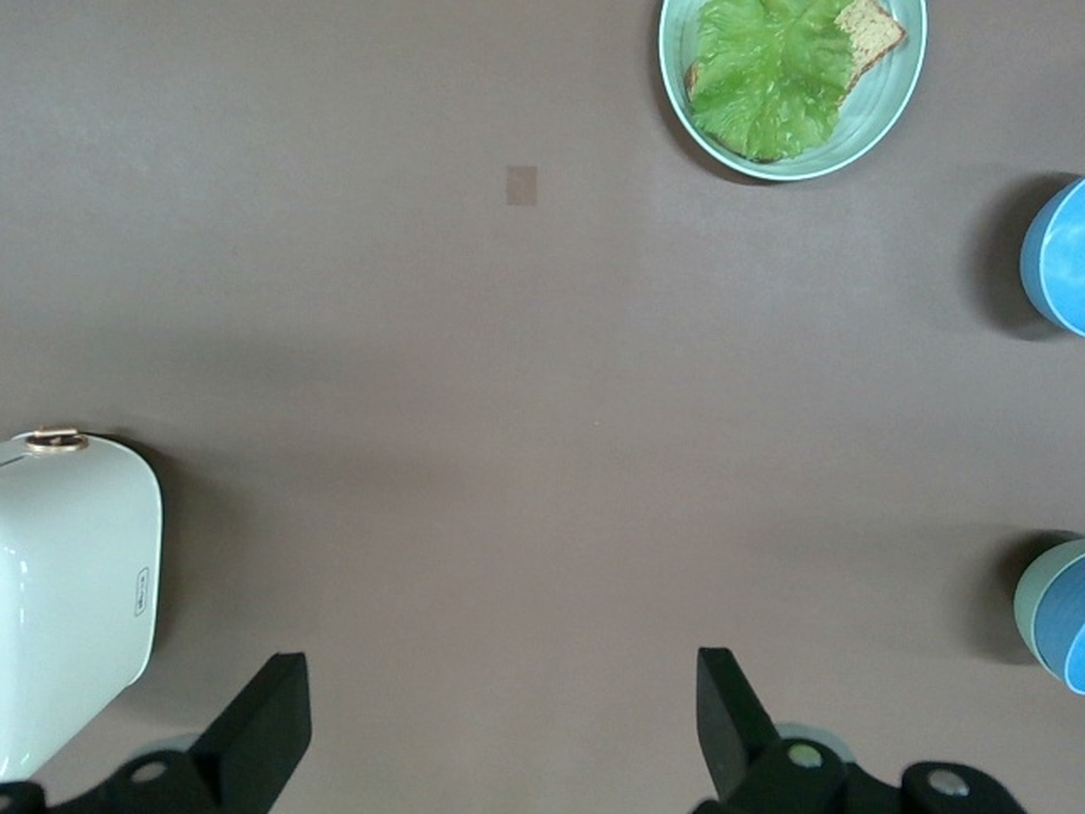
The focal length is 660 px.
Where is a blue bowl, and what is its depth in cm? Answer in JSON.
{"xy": [1053, 253], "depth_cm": 51.9}
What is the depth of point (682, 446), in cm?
56.2
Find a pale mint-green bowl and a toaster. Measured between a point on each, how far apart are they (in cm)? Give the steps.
Pale mint-green bowl: at (872, 109), depth ≈ 50.1 cm
Toaster: at (80, 499), depth ≈ 46.4 cm
Offset in the image plane ≈ 65.3 cm
Depth offset = 50.1 - 46.4 = 3.7 cm
Total distance = √(offset in the image plane² + depth offset²) = √(65.3² + 3.7²) = 65.4 cm
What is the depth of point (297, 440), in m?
0.553
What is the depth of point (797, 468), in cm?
56.7
